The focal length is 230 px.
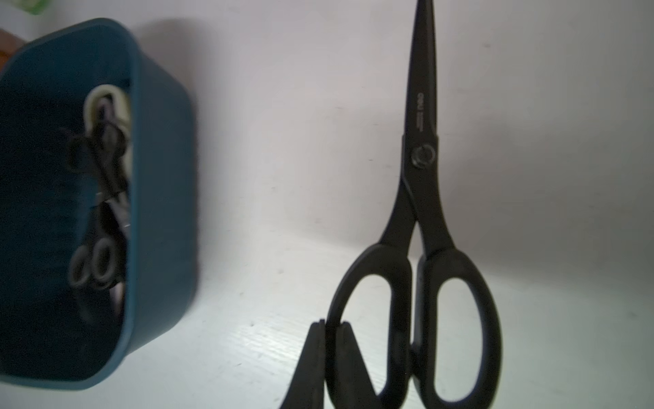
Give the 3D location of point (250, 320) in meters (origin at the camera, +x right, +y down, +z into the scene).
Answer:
(-0.062, 0.090, 0.188)

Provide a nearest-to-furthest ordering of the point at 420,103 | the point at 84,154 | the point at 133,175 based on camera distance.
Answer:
the point at 420,103 → the point at 133,175 → the point at 84,154

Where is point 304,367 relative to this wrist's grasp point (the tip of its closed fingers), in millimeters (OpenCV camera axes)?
(-7, -4, -25)

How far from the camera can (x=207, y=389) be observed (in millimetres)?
190

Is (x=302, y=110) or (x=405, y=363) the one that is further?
(x=302, y=110)

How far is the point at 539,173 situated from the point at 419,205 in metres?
0.131

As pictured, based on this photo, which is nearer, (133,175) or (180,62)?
(133,175)

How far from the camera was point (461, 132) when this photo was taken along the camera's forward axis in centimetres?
16.9

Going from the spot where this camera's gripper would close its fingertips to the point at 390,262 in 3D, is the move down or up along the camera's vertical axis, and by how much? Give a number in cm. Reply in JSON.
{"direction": "up", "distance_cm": 2.9}

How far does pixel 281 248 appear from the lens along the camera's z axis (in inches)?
7.39

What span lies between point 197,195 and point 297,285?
0.118 meters

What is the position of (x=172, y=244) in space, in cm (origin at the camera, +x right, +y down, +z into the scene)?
(-11.7, 2.9, 17.5)

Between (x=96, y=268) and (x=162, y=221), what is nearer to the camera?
(x=162, y=221)

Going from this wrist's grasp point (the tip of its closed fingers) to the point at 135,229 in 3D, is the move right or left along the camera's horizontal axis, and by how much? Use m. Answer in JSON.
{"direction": "left", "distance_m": 0.123}

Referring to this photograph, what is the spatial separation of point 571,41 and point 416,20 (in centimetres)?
16.0

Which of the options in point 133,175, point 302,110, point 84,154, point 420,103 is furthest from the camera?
point 84,154

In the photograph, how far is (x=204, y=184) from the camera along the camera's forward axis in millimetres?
207

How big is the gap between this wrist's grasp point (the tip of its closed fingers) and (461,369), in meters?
0.122

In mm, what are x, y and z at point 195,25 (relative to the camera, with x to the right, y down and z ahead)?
(-129, -163, 225)

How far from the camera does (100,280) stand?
0.657 feet

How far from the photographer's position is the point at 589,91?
154mm

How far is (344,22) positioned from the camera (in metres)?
0.195

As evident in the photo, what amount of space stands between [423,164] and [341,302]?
0.193ft

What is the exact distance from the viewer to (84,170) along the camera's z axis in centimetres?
21.7

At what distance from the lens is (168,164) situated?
0.587 ft

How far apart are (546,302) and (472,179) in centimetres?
8.7
